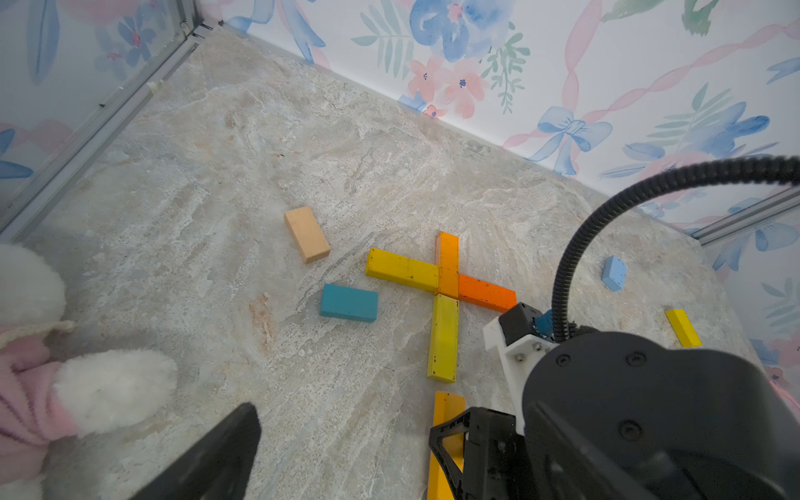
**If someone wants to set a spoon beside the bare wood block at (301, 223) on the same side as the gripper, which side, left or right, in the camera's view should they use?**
right

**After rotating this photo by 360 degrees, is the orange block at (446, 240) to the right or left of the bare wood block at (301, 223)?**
right

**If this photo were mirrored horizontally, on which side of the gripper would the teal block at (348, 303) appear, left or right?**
right

